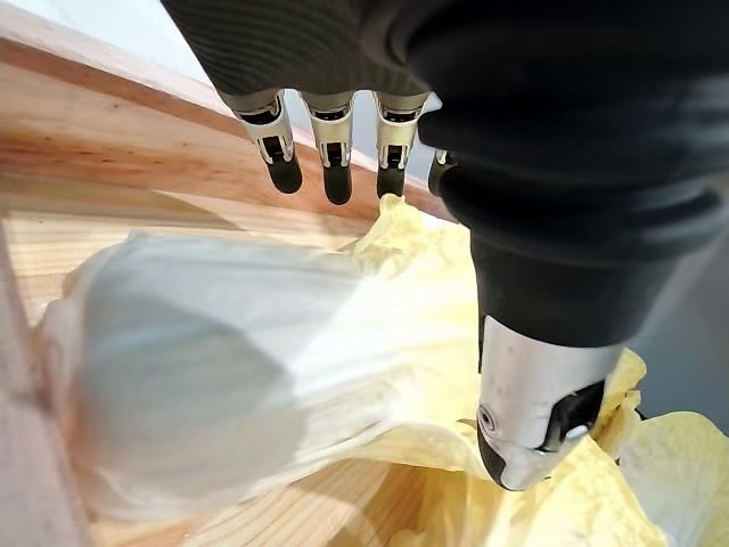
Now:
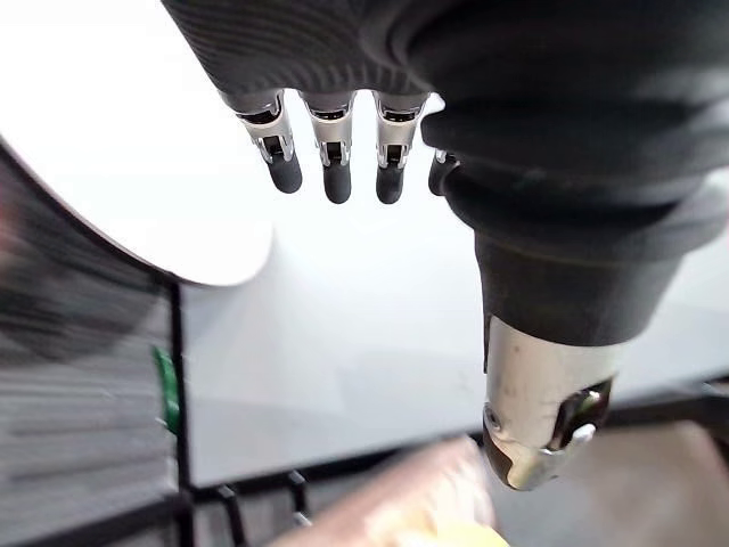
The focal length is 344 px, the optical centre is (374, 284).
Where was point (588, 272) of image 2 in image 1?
on the gripper
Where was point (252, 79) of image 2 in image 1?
on the gripper
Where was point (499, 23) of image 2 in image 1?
on the gripper
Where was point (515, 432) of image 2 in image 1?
on the gripper
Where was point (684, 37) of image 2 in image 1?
on the gripper
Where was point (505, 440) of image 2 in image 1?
on the gripper
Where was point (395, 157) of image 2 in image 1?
on the gripper
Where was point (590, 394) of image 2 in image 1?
on the gripper
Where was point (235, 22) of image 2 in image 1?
on the gripper
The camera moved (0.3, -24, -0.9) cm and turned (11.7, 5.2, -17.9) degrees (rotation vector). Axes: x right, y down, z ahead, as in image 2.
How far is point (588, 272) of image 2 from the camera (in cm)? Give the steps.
In image 1: it moves with the camera, so can't triangulate
Estimated depth: about 6.4 cm
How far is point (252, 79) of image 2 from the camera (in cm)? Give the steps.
In image 1: it moves with the camera, so can't triangulate
Estimated depth: about 8.2 cm
